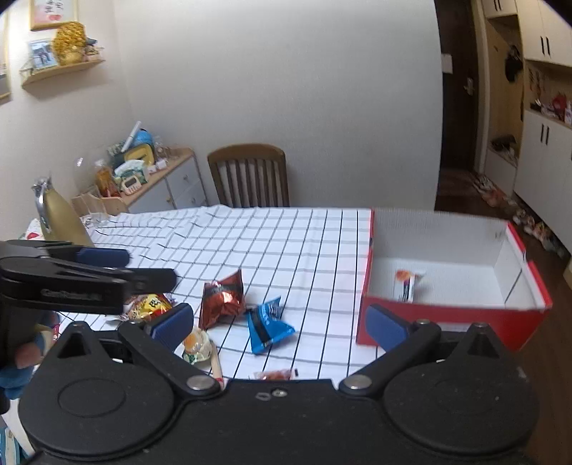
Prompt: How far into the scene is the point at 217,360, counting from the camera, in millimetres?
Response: 344 mm.

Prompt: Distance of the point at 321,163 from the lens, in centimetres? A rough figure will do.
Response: 123 cm.

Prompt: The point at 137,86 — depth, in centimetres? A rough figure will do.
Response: 109 cm.

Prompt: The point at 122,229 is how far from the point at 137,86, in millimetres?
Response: 925 mm.

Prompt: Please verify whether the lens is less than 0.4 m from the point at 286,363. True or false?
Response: True.

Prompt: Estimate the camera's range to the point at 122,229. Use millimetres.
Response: 734 mm.

